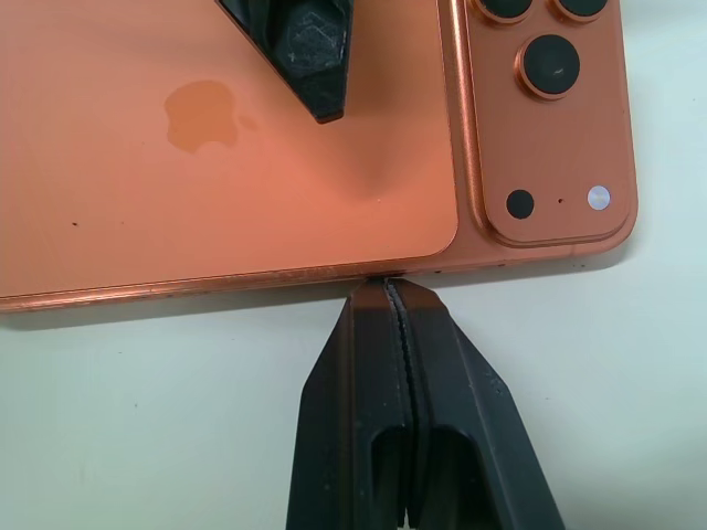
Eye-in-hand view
Q: Give me the range from the camera to the point at (277,172).
A: 3.7 inches
Q: the depth at the point at (571,48)?
A: 3.9 inches
Q: More than 2 inches between the camera and the point at (434,86)? Yes or no?
A: Yes
Q: Depth reading at the point at (222,240)?
A: 3.4 inches
